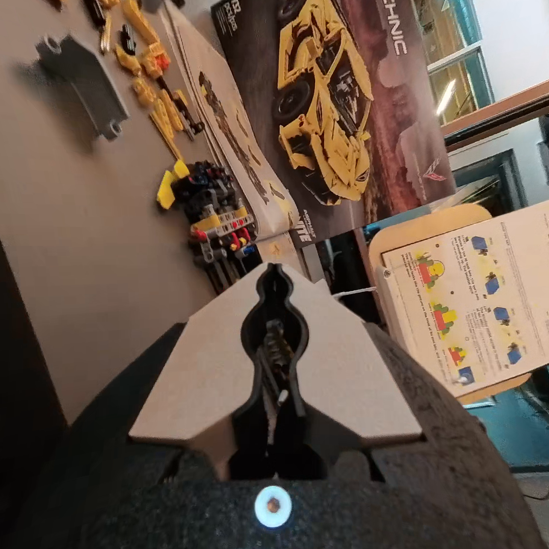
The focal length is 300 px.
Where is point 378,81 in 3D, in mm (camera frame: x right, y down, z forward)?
(150, -273, 457)

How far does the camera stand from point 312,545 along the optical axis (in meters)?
0.042

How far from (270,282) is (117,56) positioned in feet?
0.721

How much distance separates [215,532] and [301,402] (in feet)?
0.102

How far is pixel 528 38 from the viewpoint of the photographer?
309.7 cm

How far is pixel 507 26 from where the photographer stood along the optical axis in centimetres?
317.3

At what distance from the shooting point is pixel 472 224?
542 mm

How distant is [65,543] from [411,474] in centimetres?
5.8

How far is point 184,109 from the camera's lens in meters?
0.288

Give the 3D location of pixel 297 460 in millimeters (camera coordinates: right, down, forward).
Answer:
(26, 205, 315)

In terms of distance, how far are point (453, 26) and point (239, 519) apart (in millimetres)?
5090

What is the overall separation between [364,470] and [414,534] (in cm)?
1.3

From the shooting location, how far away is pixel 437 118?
1.482ft

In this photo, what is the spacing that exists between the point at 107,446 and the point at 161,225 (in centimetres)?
17.5

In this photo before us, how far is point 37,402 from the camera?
0.311 feet

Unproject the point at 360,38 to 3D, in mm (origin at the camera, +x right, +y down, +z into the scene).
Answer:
(122, -326, 452)

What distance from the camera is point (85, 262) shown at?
0.492ft

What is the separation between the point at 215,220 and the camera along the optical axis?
233 millimetres
